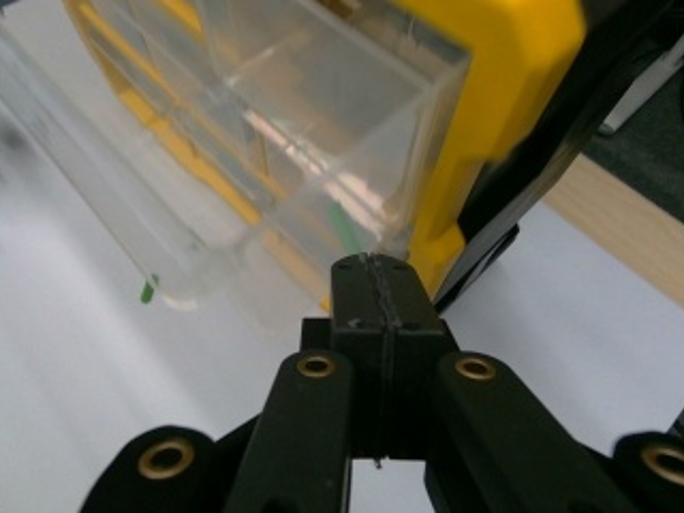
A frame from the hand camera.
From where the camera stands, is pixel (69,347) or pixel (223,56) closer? Pixel (223,56).
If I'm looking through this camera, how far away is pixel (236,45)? About 17.8 centimeters.
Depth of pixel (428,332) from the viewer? About 7.9 centimeters.
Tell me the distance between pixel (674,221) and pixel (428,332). About 50.3 centimeters.
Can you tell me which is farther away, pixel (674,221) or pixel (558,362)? Pixel (674,221).
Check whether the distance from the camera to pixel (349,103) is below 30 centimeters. Yes.
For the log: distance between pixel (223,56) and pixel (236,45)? About 1.7 centimeters.
